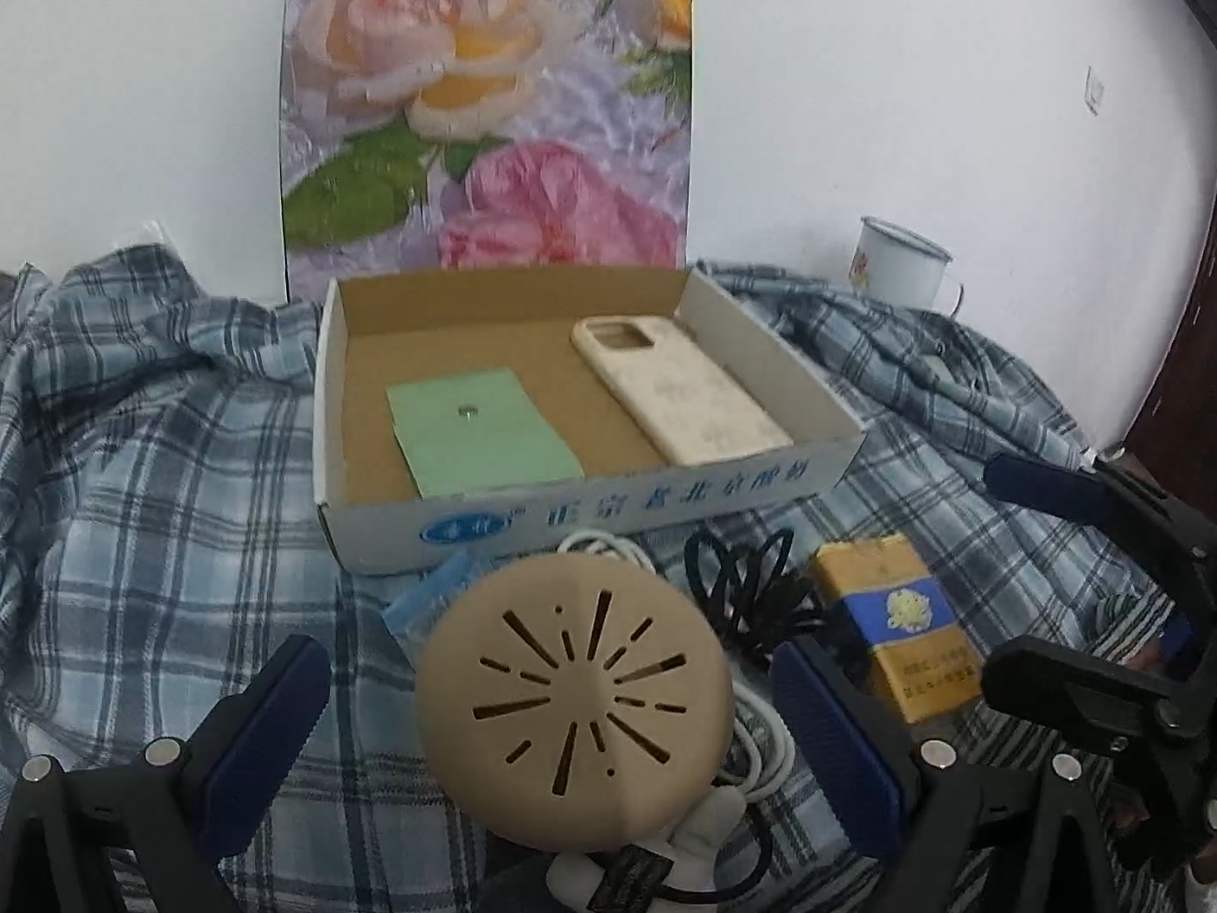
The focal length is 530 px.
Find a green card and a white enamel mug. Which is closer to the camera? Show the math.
Green card: at (479, 434), depth ~ 23.3 cm
White enamel mug: at (902, 261), depth ~ 37.8 cm
Compare the depths: 23.3 < 37.8
Closer to the camera: green card
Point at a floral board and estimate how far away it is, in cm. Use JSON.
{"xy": [487, 101], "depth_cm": 28.3}
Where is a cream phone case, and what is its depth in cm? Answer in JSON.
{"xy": [678, 399], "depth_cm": 26.4}
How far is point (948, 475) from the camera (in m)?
0.260
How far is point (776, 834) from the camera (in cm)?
12.5
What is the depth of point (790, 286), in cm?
34.5
